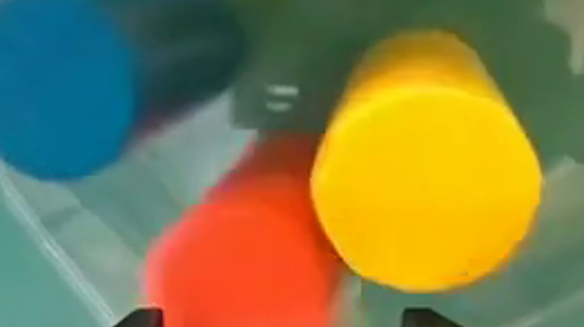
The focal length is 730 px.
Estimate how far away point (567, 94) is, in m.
0.14
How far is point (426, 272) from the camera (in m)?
0.10
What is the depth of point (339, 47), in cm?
15.3
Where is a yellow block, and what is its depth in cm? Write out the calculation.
Location: (429, 165)
Opposite edges: (324, 225), (512, 113)
Span in the image = sqrt((512 - 324)^2 + (225 - 113)^2) = 219 px
True span: about 2.8 cm
Distance from the camera = focal length * true span / span in the image = 730 * 2.8 / 219 = 9.3 cm
